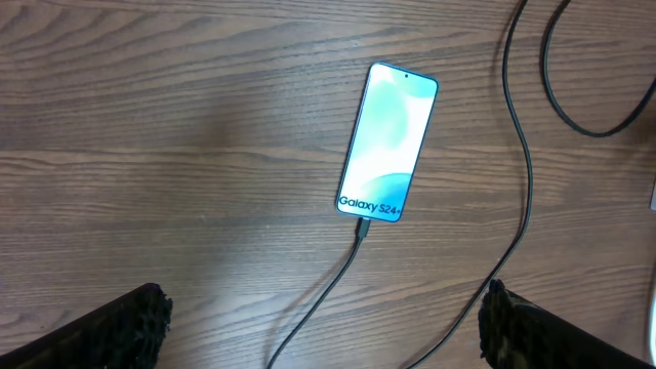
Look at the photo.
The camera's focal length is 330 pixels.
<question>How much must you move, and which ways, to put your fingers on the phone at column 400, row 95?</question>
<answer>7 centimeters right / 0 centimeters up / 28 centimeters forward.</answer>
